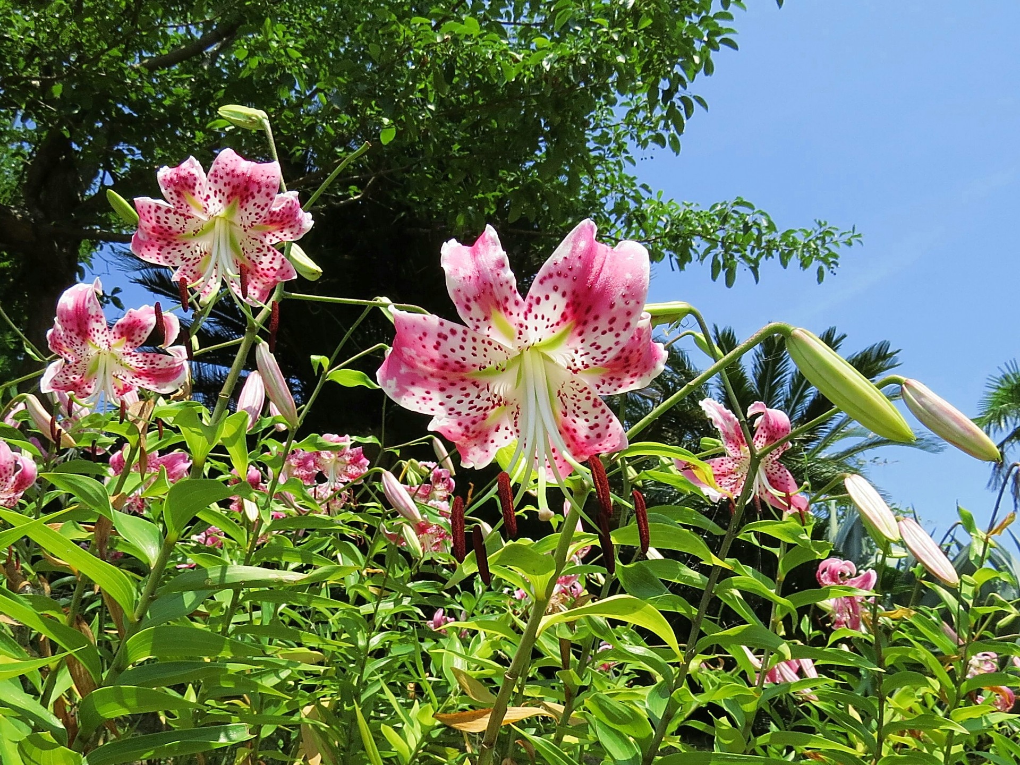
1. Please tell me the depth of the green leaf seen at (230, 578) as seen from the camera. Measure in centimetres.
approximately 57.0 cm
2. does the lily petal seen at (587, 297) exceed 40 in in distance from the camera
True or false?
false
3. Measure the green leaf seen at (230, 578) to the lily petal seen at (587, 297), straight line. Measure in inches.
approximately 9.2 in
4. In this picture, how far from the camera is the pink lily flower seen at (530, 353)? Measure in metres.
approximately 0.607 m
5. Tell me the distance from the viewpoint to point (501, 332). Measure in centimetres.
approximately 58.2 cm
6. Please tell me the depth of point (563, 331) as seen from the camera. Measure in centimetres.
approximately 58.1 cm
